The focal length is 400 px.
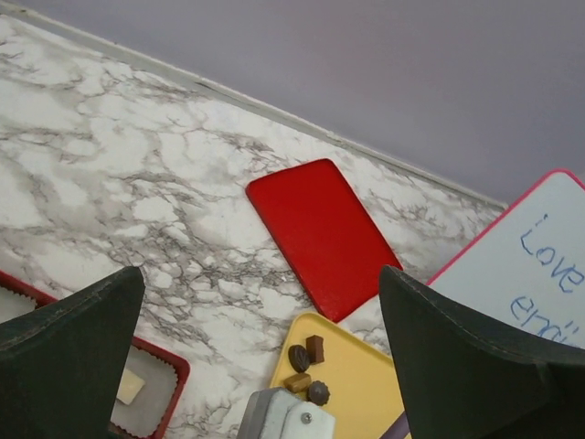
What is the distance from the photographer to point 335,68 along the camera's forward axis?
680 mm

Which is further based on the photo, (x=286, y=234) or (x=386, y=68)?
(x=386, y=68)

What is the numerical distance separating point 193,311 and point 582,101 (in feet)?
2.555

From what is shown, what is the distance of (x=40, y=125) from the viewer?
0.495 m

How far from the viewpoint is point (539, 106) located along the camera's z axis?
2.466 ft

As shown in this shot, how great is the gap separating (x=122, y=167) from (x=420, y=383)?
1.665 feet

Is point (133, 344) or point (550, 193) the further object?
point (550, 193)

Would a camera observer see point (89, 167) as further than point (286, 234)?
No

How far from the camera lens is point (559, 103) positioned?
74.6cm

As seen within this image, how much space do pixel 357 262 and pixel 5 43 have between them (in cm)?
60.1

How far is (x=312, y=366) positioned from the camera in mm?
521

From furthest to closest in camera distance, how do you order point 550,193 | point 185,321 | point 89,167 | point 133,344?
point 550,193
point 89,167
point 185,321
point 133,344

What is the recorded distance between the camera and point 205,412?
43.2cm

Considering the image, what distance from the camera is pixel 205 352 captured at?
18.24 inches

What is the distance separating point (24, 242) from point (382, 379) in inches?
19.36

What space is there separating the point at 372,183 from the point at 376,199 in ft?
0.125

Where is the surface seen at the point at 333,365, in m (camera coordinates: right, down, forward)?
(0.055, 0.199, 0.538)

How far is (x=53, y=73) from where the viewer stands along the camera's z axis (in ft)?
1.775

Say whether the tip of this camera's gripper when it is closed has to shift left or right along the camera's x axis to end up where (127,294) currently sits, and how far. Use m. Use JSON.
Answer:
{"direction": "left", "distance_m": 0.042}

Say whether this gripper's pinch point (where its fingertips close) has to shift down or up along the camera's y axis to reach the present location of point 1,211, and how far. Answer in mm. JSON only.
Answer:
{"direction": "up", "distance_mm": 29}

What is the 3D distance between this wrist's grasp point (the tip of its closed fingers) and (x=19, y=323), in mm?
79

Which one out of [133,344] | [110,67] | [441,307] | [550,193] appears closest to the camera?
[441,307]

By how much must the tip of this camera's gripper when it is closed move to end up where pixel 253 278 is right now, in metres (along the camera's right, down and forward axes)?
(-0.041, 0.061, 0.396)

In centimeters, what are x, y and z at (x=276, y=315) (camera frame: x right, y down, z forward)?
(-2.2, 13.1, 53.4)

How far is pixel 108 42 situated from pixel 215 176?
0.926 feet

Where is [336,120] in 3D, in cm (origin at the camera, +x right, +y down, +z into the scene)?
(8.6, -19.4, 78.0)

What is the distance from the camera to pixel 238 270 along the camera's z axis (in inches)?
21.20
